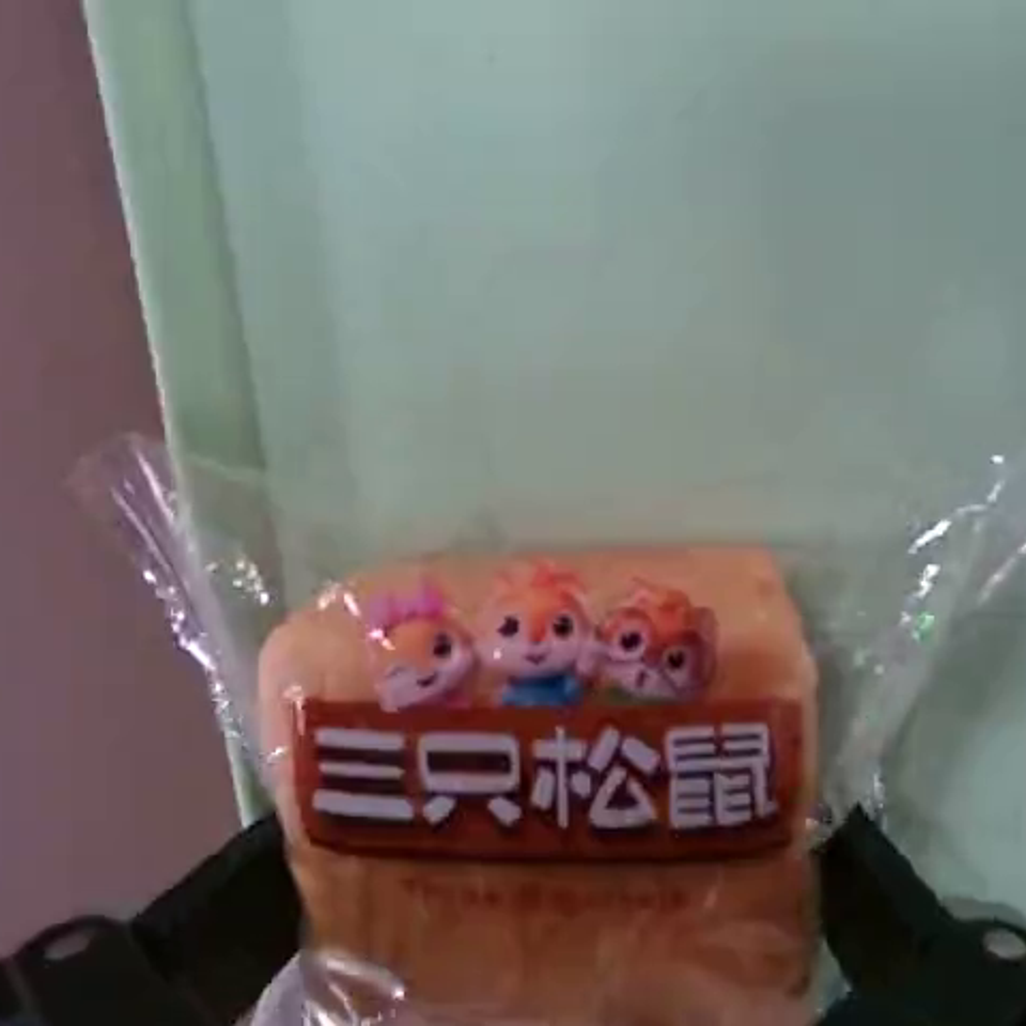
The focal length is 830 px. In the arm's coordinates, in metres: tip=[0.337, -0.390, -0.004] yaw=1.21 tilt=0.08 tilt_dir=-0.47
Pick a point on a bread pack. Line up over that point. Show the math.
Bread pack: pixel (548, 759)
Where the gripper would land: (577, 793)
Gap right in the image ≈ 0.000 m
Gap up in the image ≈ 0.030 m
Image right, in the arm's axes = (cos(yaw), sin(yaw)) = (cos(1.21), sin(1.21)) = (0.353, 0.936)
Image up, in the arm's axes = (-sin(yaw), cos(yaw)) = (-0.936, 0.353)
Move = gap right × image right + gap up × image up = 0.000 × (0.353, 0.936) + 0.030 × (-0.936, 0.353) = (-0.028, 0.011) m
New position = tip + move = (0.337, -0.390) + (-0.028, 0.011) = (0.309, -0.379) m
Distance to move = √((-0.028)² + 0.011²) = 0.030 m
Already lined up (within 0.02 m)? 0.030 ≥ 0.02, so no
